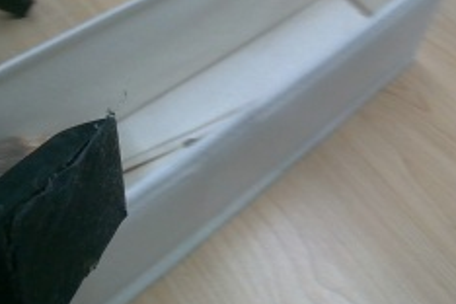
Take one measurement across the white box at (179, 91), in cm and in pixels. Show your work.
Physical size ≈ 14.8 cm
Edges: (134, 1), (238, 208)
Size in the image = √((238 − 134)² + (208 − 1)²) = 232 px
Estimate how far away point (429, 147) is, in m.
0.323
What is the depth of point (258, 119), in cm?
21.7
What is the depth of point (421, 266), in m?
0.274
